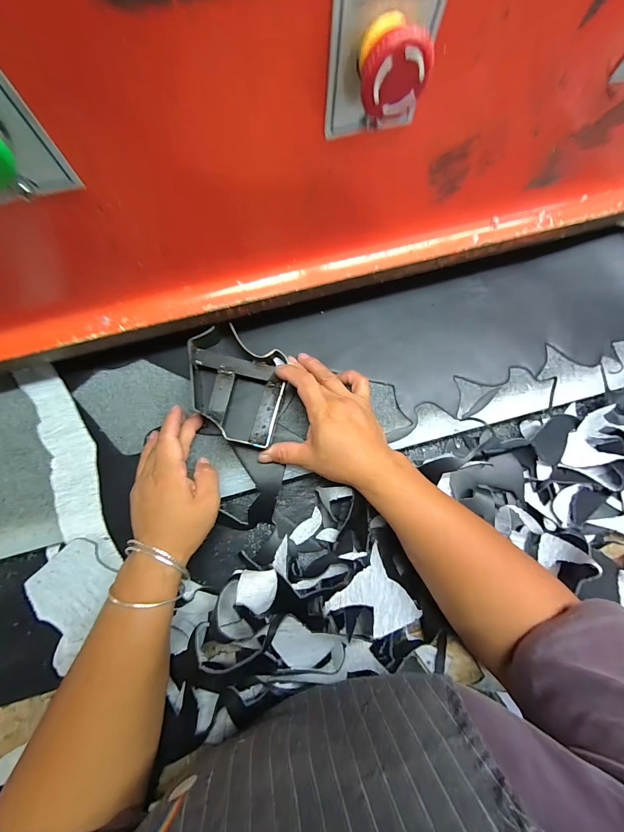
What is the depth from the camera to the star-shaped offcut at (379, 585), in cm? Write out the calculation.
Edges: (377, 547), (325, 611)
True span across the line of sight ≈ 7.8 cm
Apparent span = √((377 - 325)² + (611 - 547)²) = 82 px
Focal length ≈ 330 px
Depth = focal length × true span / apparent span = 330 × 7.8 / 82 = 31.4 cm
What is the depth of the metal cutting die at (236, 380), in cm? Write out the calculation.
Edges: (230, 323), (231, 442)
True span across the line of sight ≈ 13.1 cm
Apparent span = √((231 - 230)² + (442 - 323)²) = 119 px
Depth = focal length × true span / apparent span = 330 × 13.1 / 119 = 36.3 cm
